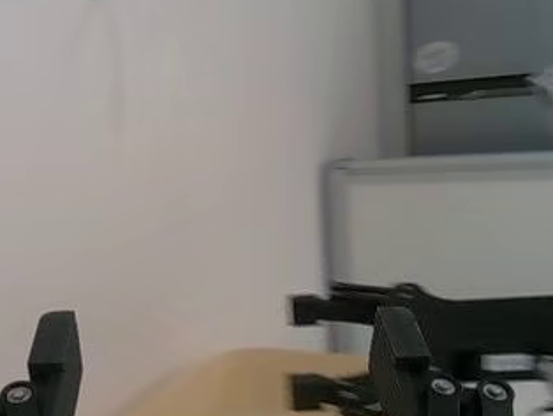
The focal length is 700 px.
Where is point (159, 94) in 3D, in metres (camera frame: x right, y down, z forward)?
(-0.107, -0.102, 0.635)

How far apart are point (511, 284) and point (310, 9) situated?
1.455 ft

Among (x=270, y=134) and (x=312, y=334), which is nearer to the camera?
(x=270, y=134)

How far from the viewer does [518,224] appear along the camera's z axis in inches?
35.25

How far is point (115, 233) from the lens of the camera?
0.578 m

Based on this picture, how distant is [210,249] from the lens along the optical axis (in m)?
0.716

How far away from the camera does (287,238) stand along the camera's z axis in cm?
88.7

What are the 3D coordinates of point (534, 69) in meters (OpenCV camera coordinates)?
(0.411, -0.219, 1.167)

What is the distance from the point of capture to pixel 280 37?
0.866 meters

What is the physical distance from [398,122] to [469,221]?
373mm

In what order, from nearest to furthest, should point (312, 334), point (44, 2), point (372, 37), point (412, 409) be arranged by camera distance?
point (412, 409), point (44, 2), point (312, 334), point (372, 37)

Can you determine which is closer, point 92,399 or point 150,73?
point 92,399

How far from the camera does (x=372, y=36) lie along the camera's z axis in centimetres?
117.4

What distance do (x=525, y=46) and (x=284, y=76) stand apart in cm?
49.2

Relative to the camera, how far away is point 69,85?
1.731 ft

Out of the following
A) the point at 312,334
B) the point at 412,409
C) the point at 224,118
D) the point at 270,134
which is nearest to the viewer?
the point at 412,409

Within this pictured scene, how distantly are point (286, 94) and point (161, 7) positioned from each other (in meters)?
0.270

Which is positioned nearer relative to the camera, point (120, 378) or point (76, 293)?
point (76, 293)

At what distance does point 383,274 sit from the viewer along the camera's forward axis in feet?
3.207

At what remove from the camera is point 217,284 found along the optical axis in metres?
0.731

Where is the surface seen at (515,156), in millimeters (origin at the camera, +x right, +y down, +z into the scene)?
(293, -63, 891)

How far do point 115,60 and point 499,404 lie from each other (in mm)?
496

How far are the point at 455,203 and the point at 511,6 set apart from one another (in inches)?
16.67
